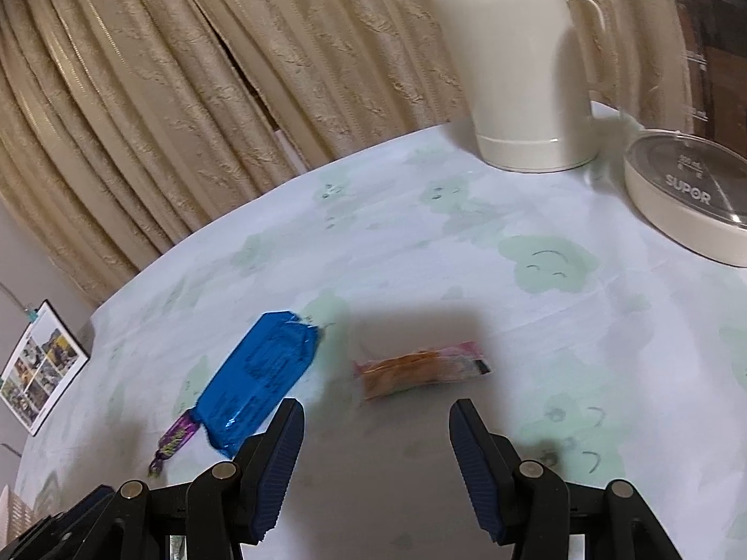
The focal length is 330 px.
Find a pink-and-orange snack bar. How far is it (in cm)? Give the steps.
Position in the image: (420, 372)
Edges: (360, 382), (483, 357)
Size in the image = sqrt((483 - 360)^2 + (382 - 357)^2) = 126 px
Actual size ≈ 6.0 cm
Distance = focal length * actual size / size in the image = 330 * 6.0 / 126 = 15.7 cm
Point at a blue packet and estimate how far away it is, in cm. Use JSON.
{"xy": [259, 380], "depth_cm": 17.8}
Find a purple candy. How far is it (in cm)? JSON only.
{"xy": [176, 437], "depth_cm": 19.2}
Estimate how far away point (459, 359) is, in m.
0.148
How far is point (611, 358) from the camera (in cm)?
12.2
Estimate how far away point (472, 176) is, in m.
0.269
